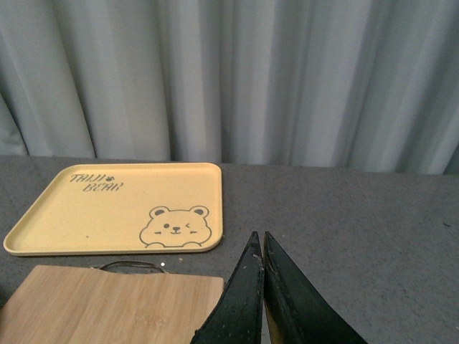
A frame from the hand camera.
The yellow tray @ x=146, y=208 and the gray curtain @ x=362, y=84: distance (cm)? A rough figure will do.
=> 45cm
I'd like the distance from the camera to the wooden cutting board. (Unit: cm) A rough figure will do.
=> 32cm
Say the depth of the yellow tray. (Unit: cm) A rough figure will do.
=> 48cm
